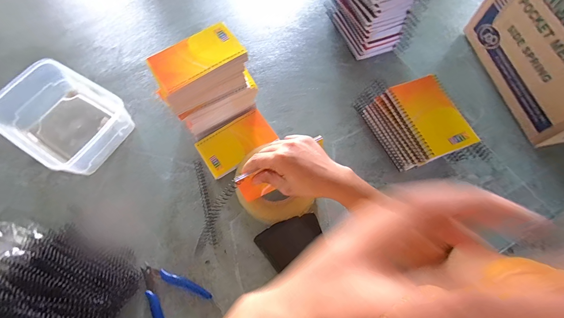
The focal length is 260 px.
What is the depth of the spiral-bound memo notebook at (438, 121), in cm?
39.7
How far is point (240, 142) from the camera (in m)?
0.462
